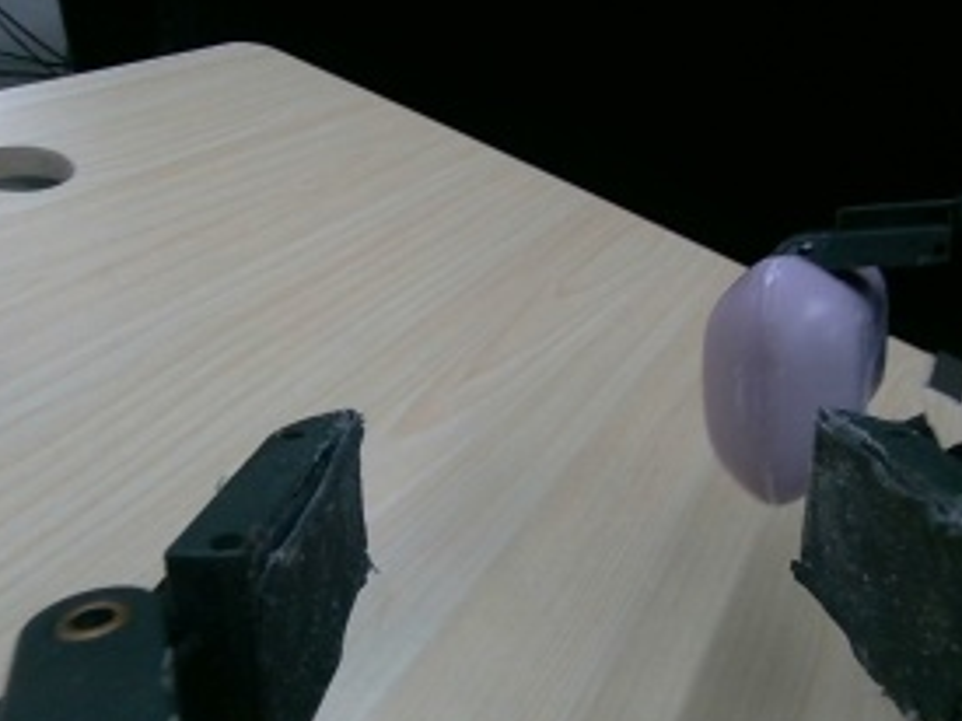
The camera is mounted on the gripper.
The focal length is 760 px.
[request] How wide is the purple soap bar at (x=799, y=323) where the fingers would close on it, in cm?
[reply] 3.5
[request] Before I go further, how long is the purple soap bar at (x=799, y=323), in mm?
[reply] 49
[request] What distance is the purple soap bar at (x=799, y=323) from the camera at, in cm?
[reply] 14.8
